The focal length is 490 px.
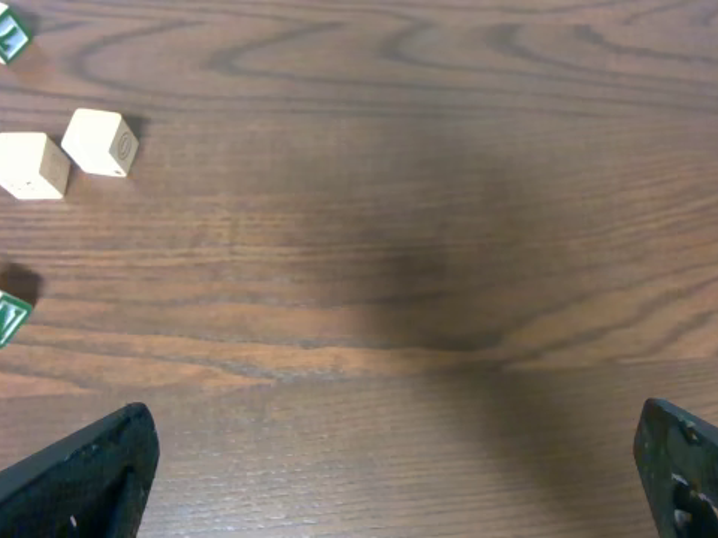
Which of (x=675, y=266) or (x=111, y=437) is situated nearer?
(x=111, y=437)

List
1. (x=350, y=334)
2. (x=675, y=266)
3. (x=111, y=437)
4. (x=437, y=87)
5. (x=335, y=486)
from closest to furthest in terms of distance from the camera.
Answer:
1. (x=111, y=437)
2. (x=335, y=486)
3. (x=350, y=334)
4. (x=675, y=266)
5. (x=437, y=87)

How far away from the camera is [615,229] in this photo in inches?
13.12

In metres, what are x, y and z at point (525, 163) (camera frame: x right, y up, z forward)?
(0.123, 0.078, 0.351)

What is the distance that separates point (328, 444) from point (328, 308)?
0.08 meters

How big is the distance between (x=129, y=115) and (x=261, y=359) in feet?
0.68

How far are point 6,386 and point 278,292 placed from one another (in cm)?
16.3

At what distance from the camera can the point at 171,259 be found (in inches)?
12.56

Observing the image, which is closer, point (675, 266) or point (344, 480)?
point (344, 480)

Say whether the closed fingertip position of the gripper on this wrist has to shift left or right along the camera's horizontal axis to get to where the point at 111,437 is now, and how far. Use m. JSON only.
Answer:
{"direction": "left", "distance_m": 0.047}

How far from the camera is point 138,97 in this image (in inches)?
14.32

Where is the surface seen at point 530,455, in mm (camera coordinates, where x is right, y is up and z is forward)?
(101, -110, 280)

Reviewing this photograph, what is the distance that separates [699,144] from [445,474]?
31.8 centimetres

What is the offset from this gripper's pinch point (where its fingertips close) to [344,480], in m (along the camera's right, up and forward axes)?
(-0.013, -0.085, 0.179)

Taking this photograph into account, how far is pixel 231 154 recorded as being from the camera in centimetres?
34.8

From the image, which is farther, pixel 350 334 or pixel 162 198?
pixel 162 198

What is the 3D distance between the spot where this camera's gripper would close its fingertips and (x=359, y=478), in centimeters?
19.8

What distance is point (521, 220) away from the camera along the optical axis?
0.33 meters

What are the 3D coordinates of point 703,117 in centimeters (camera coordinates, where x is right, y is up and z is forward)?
(27.7, 12.2, 37.1)

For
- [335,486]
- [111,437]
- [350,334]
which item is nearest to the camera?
[111,437]

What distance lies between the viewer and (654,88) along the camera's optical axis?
38.0 centimetres

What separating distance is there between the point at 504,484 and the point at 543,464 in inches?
1.05

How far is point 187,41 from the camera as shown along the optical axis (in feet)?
1.26

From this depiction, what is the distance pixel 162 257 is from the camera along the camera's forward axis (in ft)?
1.05

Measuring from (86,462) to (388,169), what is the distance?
29.5 centimetres

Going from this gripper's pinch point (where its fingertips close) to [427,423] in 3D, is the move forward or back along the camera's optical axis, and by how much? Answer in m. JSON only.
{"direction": "forward", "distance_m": 0.190}

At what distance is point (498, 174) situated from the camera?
347 millimetres
